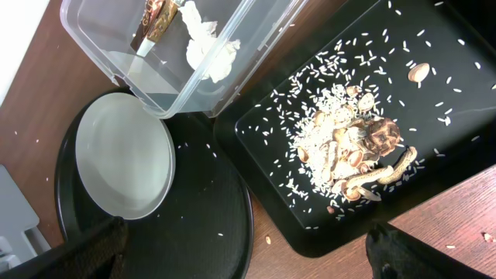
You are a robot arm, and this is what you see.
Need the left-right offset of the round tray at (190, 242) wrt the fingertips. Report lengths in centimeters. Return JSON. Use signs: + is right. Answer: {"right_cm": -8.0}
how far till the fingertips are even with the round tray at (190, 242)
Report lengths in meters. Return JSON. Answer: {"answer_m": 0.191}
